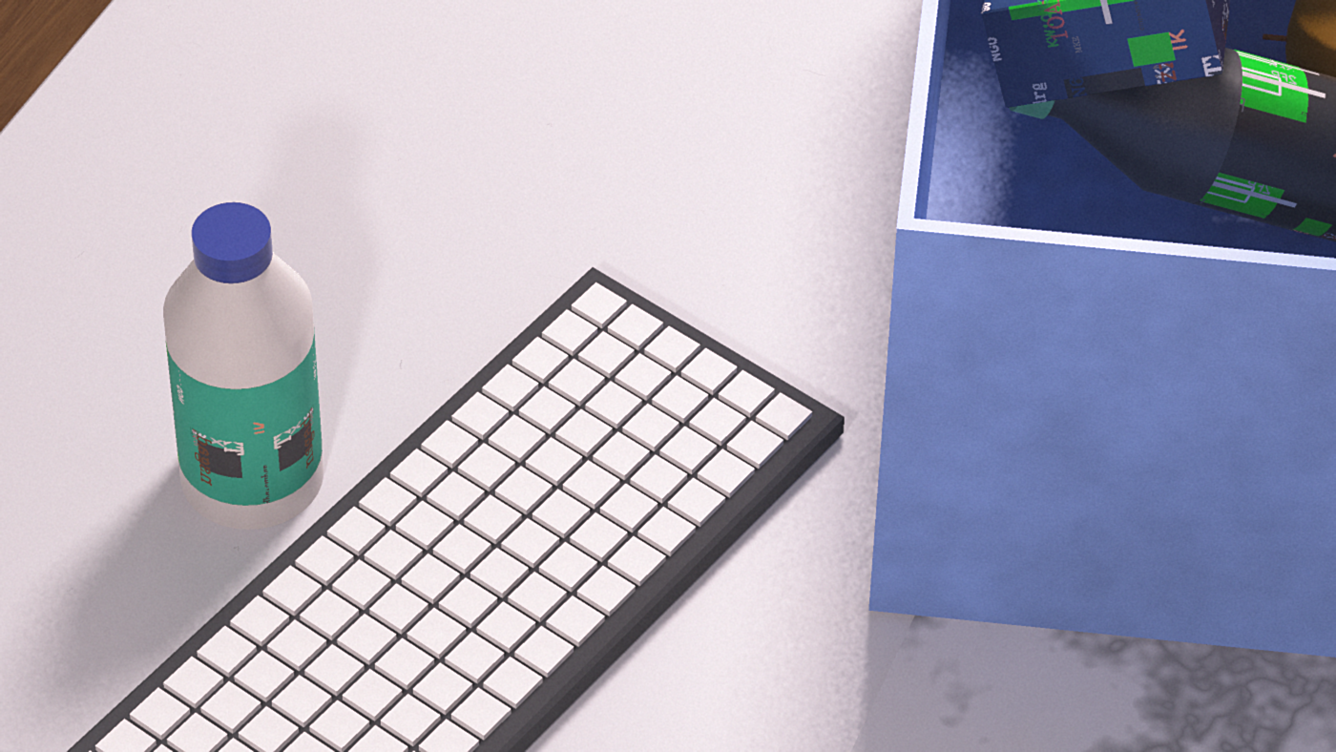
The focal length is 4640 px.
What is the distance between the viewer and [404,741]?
175.3cm

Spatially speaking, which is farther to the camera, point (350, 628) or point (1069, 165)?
point (1069, 165)

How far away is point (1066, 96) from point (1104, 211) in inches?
5.43

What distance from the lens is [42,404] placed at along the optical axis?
187.9 centimetres

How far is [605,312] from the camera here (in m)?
1.892

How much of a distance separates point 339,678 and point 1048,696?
272 mm

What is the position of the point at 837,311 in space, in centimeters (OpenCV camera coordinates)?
(7.0, -2.7, 191.7)

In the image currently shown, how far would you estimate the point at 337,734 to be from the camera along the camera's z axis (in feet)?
5.745

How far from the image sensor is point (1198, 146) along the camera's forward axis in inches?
73.19

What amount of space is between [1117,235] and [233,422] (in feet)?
1.295

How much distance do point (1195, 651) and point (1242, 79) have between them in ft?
0.775

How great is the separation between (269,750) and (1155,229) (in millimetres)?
453

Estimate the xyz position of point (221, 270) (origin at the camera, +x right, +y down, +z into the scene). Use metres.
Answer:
(-0.168, -0.040, 1.743)

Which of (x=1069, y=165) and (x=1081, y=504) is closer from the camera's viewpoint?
(x=1081, y=504)

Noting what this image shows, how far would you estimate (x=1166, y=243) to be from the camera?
1643 millimetres

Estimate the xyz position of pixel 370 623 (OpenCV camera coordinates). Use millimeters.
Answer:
(-114, 95, 1786)

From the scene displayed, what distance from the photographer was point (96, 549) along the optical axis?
1.830 meters

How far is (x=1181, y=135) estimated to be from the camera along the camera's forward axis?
1.857 meters

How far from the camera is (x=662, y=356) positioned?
73.90 inches

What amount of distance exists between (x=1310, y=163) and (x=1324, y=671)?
0.212m
